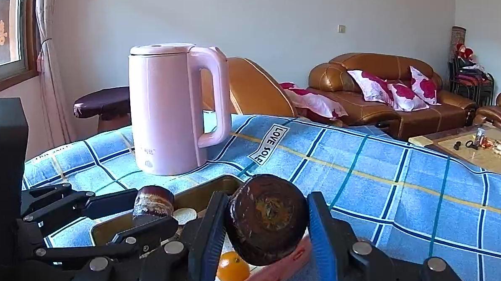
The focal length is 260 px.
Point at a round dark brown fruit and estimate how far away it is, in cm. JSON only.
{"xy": [267, 225], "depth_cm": 10.2}
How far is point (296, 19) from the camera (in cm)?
238.3
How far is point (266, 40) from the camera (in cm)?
235.3
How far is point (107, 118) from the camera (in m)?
1.612
